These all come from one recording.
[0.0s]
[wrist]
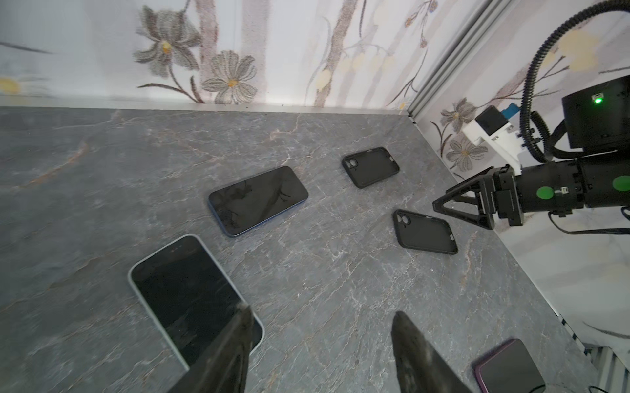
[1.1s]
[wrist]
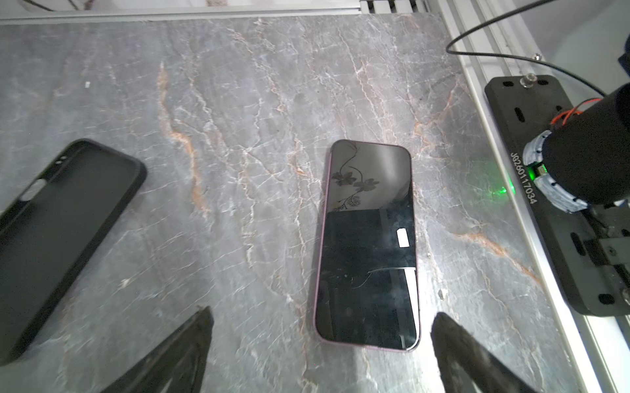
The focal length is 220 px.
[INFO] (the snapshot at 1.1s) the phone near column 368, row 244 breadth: 0.076 m.
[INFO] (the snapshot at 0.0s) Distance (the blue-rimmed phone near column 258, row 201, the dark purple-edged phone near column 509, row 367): 0.480 m.
